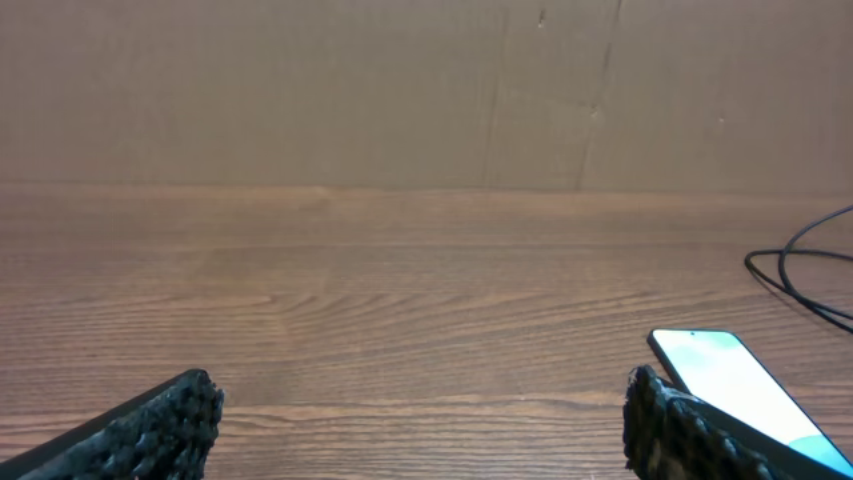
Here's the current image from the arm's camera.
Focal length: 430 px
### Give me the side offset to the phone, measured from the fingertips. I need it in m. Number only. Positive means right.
+0.224

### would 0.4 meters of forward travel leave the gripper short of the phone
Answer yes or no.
no

